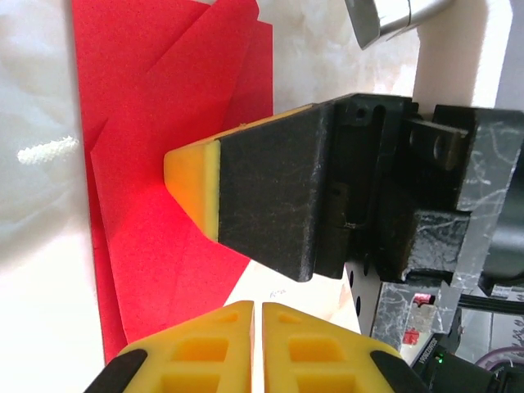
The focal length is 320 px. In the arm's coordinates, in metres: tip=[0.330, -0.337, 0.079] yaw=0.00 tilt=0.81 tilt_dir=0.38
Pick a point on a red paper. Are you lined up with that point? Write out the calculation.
Red paper: at (175, 71)
Spot straight below the gripper: (156, 259)
Offset right in the image ≈ 0.012 m
Offset up in the image ≈ 0.078 m
Image right, in the arm's axes = (cos(yaw), sin(yaw)) = (cos(0.00), sin(0.00)) = (1.000, 0.000)
Image up, in the arm's axes = (-sin(yaw), cos(yaw)) = (0.000, 1.000)
Move = offset right × image right + offset up × image up = 0.012 × (1.000, 0.000) + 0.078 × (0.000, 1.000) = (0.012, 0.078) m
Goal = tip + move = (0.330, -0.337) + (0.012, 0.078) = (0.342, -0.259) m
Length of the move = √(0.012² + 0.078²) = 0.079 m
Lined up (within 0.02 m)? 0.079 ≥ 0.02, so no
